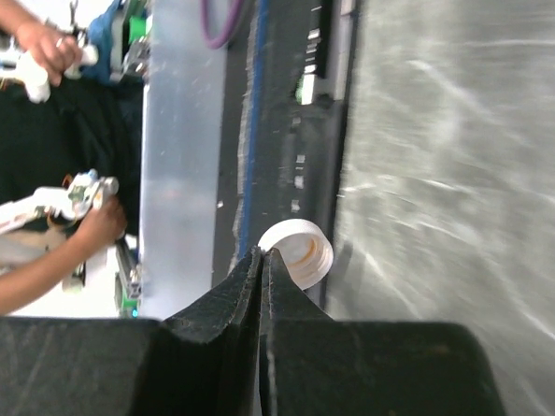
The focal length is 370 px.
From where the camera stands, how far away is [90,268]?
89.1cm

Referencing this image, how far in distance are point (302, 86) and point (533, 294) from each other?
14.1 cm

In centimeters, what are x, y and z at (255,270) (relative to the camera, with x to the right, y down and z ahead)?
(-0.7, 1.9, 11.4)

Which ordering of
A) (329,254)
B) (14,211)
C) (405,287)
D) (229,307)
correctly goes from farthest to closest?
(14,211) > (329,254) > (405,287) > (229,307)

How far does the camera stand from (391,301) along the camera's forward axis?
0.14 metres

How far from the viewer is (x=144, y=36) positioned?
2.106 ft

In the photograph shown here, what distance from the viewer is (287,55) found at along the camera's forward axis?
0.20m

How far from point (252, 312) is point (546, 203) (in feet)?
0.25

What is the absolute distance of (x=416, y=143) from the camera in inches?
4.99

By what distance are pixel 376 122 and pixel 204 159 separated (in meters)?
0.21

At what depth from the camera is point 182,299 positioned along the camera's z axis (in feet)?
1.30

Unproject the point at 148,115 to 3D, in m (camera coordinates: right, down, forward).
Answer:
(-0.217, -0.155, 0.615)

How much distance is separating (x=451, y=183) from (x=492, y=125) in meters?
0.02

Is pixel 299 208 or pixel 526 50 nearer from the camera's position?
pixel 526 50

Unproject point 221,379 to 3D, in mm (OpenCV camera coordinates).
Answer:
(-8, 25, 53)

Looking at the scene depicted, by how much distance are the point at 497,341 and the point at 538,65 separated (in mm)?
74

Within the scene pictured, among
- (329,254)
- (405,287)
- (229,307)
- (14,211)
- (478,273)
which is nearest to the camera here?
(229,307)

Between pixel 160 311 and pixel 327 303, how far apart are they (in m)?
0.39

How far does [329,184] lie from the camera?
0.562 feet

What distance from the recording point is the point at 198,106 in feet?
1.15

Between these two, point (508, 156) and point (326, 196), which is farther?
point (326, 196)

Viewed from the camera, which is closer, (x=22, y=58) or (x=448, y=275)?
(x=448, y=275)

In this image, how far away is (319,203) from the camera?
17.8 cm
